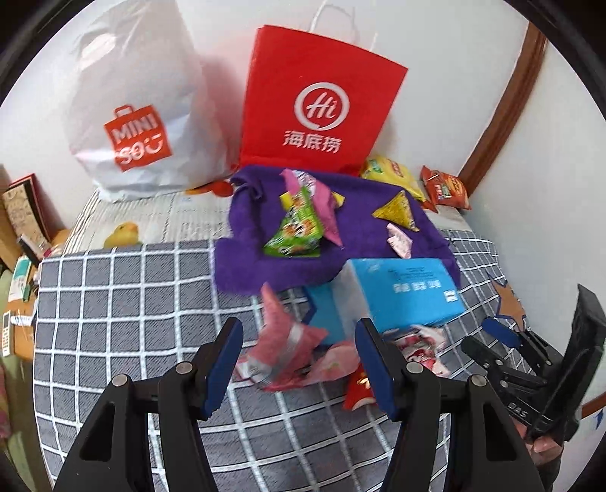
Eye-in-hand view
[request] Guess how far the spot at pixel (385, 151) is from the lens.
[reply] 50.7 cm
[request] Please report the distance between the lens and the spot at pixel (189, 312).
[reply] 21.6 cm
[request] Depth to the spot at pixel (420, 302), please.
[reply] 22.4 cm
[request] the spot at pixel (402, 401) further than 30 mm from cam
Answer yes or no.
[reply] yes
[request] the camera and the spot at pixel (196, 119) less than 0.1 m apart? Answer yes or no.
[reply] no
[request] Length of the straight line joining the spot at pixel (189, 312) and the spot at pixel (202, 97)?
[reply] 27.4 cm
